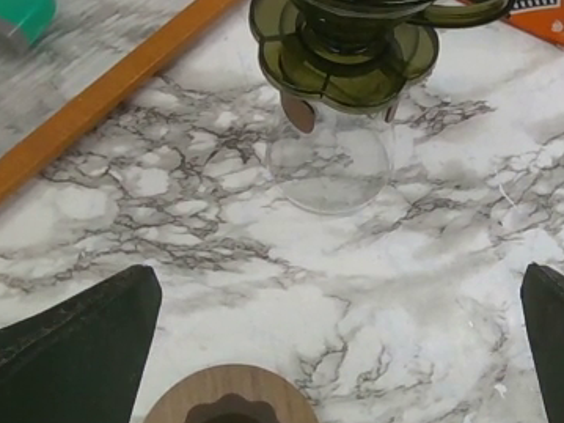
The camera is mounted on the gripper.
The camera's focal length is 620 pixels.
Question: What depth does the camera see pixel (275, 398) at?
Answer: 34 cm

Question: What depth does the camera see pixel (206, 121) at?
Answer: 45 cm

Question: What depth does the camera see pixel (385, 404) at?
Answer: 36 cm

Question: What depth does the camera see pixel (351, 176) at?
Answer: 43 cm

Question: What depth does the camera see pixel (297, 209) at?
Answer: 42 cm

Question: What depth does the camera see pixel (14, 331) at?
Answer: 11 cm

